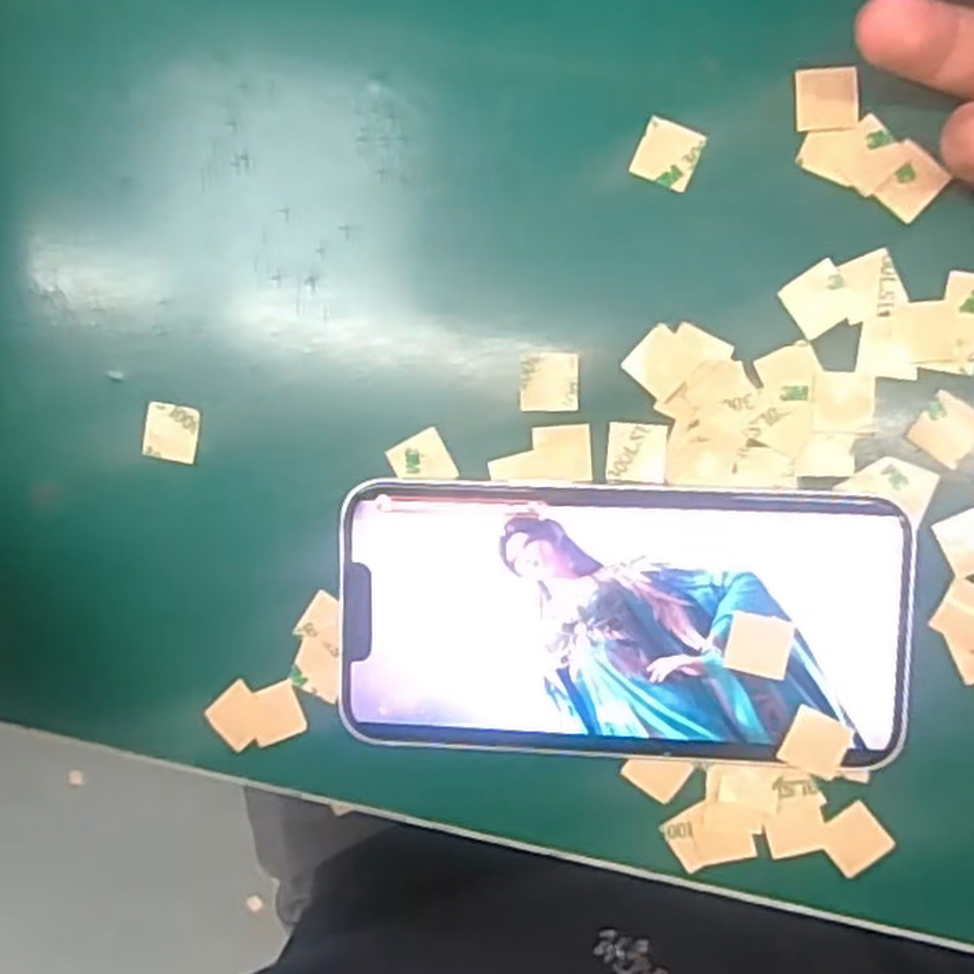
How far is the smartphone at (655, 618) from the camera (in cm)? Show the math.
Opposite edges: (341, 600), (913, 629)
Real size across the line of sight ≈ 15.0 cm
Apparent size = √((913 − 341)² + (629 − 600)²) = 573 px
Focal length ≈ 940 px
Depth = focal length × real size / apparent size = 940 × 15.0 / 573 = 24.6 cm
